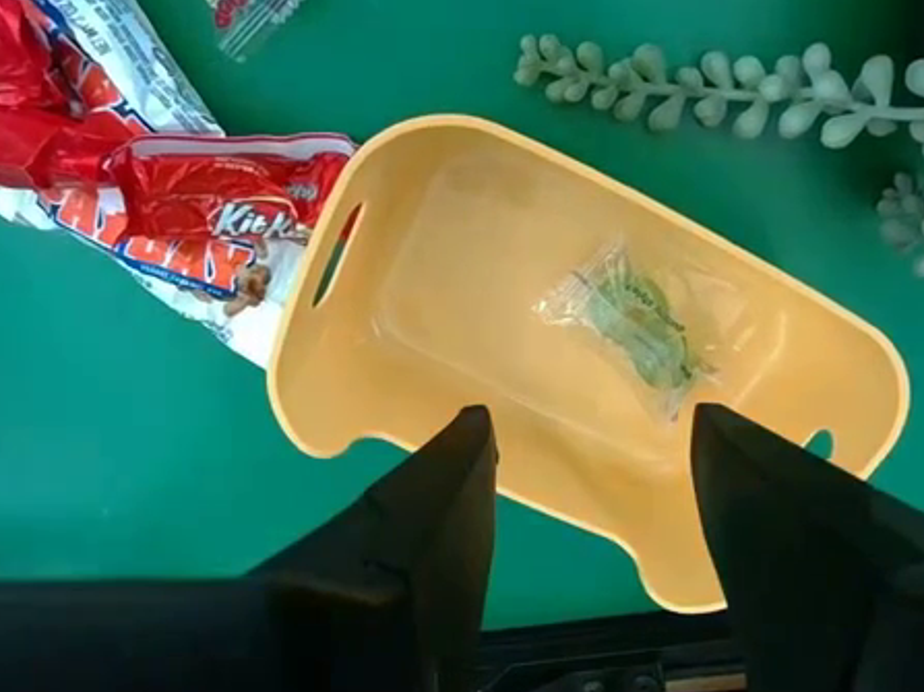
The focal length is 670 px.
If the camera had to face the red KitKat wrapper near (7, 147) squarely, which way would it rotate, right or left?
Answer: left
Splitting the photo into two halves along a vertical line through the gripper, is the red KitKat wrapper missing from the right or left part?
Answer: right
